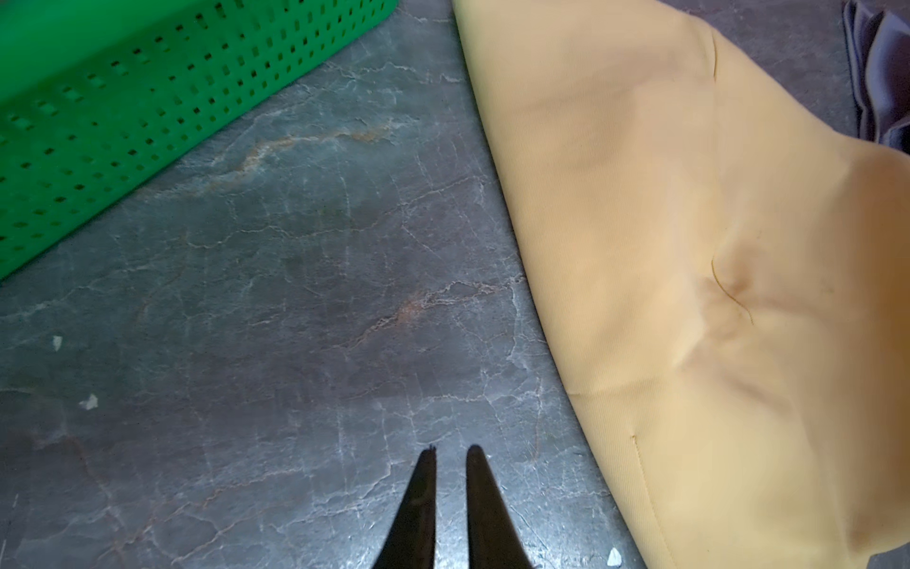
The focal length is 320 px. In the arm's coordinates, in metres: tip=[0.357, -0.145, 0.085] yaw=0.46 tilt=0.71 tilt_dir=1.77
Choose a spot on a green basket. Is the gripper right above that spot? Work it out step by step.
Green basket: at (112, 97)
Spot straight below the gripper: (420, 417)
Error right in the picture: about -0.116 m
Error up in the picture: about 0.110 m
Picture right, in the arm's axes = (cos(yaw), sin(yaw)) = (cos(0.46), sin(0.46)) = (0.896, 0.444)
Picture up, in the arm's axes = (-sin(yaw), cos(yaw)) = (-0.444, 0.896)
Move = error right * picture right + error up * picture up = -0.116 * (0.896, 0.444) + 0.110 * (-0.444, 0.896) = (-0.153, 0.047) m
Goal = tip + move = (0.357, -0.145) + (-0.153, 0.047) = (0.204, -0.098) m
Distance to move = sqrt((-0.153)^2 + 0.047^2) = 0.160 m
Lined up (within 0.02 m)? 0.160 >= 0.02, so no
